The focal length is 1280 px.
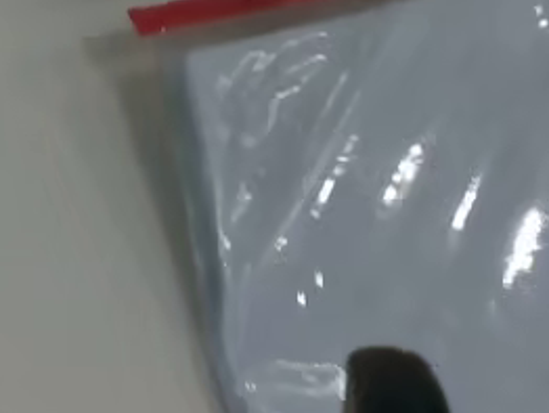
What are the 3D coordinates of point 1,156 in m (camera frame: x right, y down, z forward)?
(-0.088, -0.016, 0.409)

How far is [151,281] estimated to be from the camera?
0.42 metres

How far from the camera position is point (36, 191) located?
411 millimetres

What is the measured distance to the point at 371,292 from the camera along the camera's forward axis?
1.473 feet

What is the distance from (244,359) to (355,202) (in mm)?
70

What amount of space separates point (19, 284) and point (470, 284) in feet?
0.54

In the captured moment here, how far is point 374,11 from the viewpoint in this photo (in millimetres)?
469

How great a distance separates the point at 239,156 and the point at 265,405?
0.08 meters

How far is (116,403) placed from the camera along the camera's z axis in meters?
0.41

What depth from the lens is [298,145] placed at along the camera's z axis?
1.464ft

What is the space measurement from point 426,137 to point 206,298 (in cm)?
10.5

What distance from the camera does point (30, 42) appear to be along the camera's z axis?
42.1cm

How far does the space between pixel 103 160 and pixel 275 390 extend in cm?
9.5

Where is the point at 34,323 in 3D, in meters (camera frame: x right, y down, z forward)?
(-0.076, 0.037, 0.402)

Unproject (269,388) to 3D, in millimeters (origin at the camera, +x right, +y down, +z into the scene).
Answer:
(-2, 60, 428)

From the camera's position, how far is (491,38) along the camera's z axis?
0.49m

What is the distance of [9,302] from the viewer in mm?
400

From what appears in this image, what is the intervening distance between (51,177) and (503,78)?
0.592 ft
